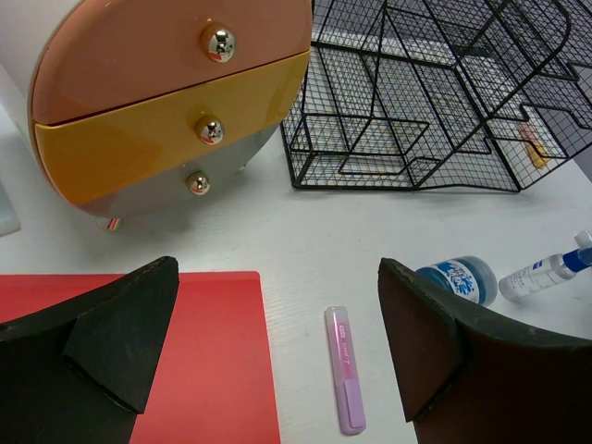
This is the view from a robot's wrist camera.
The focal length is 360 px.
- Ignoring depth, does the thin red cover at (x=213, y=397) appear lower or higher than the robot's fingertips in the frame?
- lower
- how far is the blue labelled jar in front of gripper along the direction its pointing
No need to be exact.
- 12 cm
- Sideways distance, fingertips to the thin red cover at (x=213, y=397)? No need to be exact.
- 6 cm to the left
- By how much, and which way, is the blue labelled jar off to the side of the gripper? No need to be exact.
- 19 cm to the right
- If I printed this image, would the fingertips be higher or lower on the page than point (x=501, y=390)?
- higher
